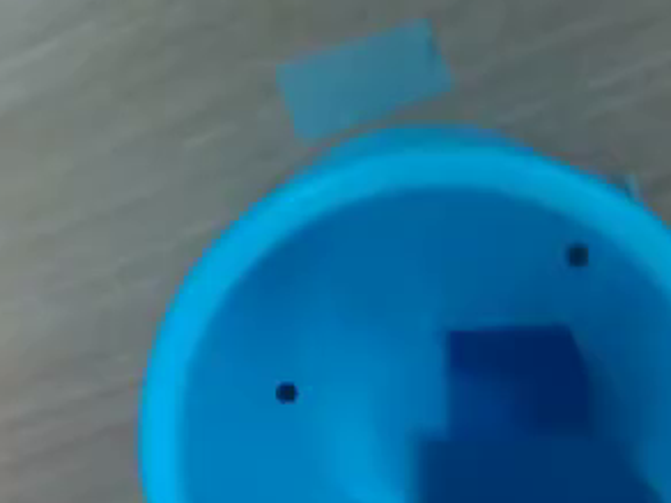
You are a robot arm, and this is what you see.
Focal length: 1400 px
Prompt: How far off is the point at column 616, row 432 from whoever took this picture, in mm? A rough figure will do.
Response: 274 millimeters

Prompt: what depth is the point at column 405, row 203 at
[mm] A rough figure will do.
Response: 288 millimeters

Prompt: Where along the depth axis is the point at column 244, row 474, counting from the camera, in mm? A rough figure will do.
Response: 269 millimeters

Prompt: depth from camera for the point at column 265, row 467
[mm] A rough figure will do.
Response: 279 millimeters

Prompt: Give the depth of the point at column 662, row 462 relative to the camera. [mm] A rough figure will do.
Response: 257 millimeters

